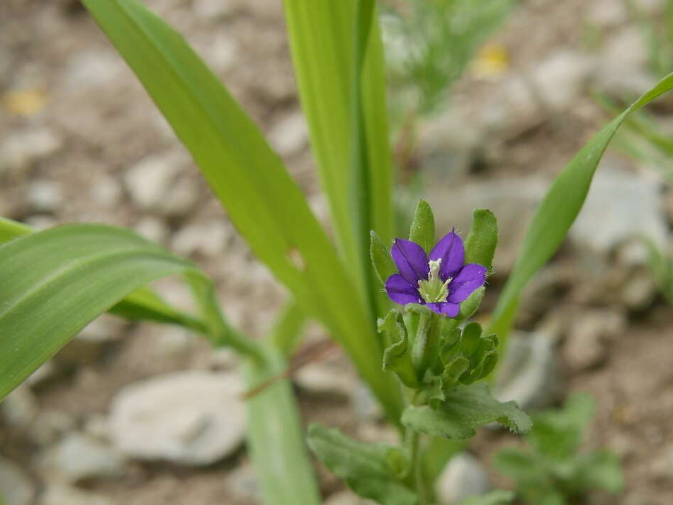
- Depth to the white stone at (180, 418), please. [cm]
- Approximately 29.3 cm
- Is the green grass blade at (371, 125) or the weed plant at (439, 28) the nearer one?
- The green grass blade
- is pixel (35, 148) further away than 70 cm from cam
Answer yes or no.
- No
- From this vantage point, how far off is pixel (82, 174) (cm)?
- Approximately 35.0 cm
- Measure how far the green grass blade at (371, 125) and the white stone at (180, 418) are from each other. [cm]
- Approximately 10.6 cm
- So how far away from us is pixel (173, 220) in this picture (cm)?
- Approximately 33.9 cm
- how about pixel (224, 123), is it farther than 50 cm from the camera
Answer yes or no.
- No
